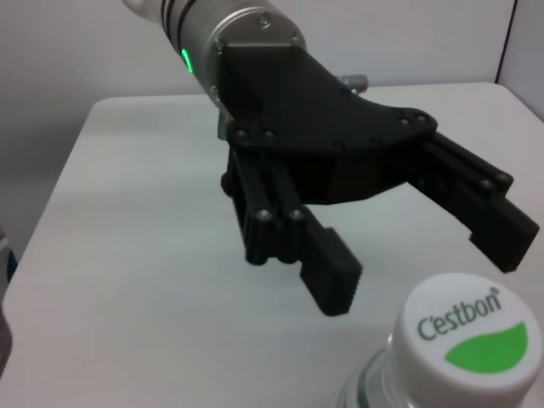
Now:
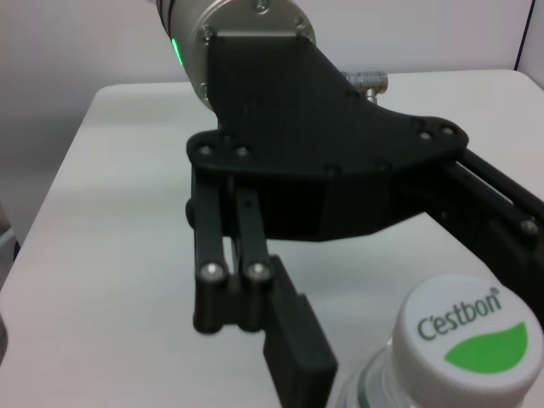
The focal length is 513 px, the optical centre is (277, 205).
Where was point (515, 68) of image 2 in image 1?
[495, 81]
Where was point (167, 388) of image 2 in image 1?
[166, 381]
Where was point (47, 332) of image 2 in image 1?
[50, 330]
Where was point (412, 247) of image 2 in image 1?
[397, 249]
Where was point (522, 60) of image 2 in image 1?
[502, 75]
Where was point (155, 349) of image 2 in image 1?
[153, 345]
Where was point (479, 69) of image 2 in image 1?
[461, 82]
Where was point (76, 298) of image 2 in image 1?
[78, 298]
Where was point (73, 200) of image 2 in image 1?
[73, 206]
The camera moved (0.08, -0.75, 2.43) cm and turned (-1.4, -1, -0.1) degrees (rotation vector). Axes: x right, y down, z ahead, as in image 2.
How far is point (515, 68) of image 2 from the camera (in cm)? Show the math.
In image 1: (495, 81)
Lens distortion: small
With the camera's turn undone = (495, 81) rotated by (1.4, 1, 0.1) degrees = (507, 67)
Parallax in x = 507 - 515 = -8 px, too small to triangulate
Estimated depth: about 74.0 cm
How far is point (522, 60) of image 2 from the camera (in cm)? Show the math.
In image 1: (502, 75)
Lens distortion: small
With the camera's turn undone = (502, 75) rotated by (1.4, 1, 0.1) degrees = (515, 61)
Parallax in x = 515 - 522 = -7 px, too small to triangulate
Estimated depth: about 72.4 cm
